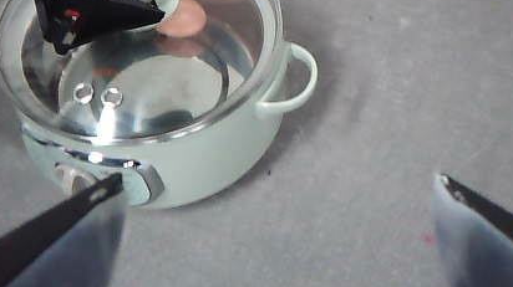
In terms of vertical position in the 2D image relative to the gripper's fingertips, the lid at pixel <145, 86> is further up.
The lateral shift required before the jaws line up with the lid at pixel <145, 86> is 13.5 cm to the left.
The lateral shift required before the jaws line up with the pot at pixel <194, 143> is 6.5 cm to the left.
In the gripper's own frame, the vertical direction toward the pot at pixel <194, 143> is down.
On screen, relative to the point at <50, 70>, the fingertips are lower.
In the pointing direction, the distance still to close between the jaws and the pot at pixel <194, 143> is 26.4 cm.
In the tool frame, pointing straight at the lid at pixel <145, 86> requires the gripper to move down.
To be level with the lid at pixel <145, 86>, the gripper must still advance 40.5 cm.
